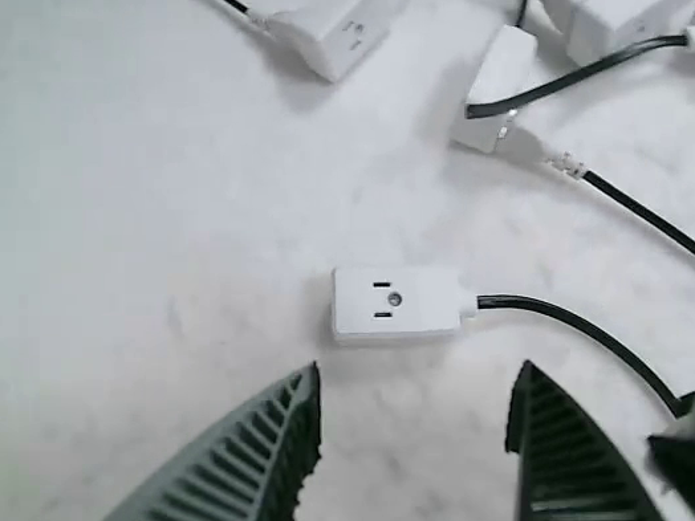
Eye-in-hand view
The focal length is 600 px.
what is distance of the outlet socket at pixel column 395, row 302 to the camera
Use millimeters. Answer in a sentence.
I'd say 218 millimetres.
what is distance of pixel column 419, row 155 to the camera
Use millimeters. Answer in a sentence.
I'd say 245 millimetres.
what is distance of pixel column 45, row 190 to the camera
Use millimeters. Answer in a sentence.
I'd say 265 millimetres.
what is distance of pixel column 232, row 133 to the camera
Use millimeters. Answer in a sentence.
I'd say 263 millimetres.
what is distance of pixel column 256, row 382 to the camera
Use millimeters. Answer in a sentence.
I'd say 226 millimetres.
